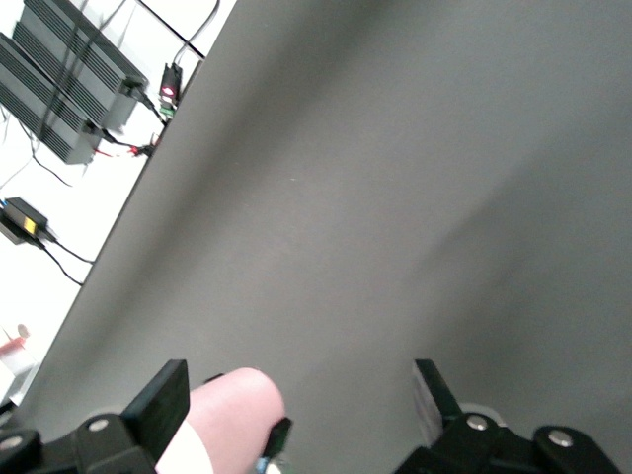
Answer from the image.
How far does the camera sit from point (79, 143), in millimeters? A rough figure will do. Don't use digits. seven hundred four millimetres
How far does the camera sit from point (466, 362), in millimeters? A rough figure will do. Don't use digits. six hundred sixteen millimetres
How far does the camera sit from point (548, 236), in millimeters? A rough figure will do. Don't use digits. five hundred thirty-three millimetres
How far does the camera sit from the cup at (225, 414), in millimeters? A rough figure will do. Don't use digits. two hundred twenty-two millimetres
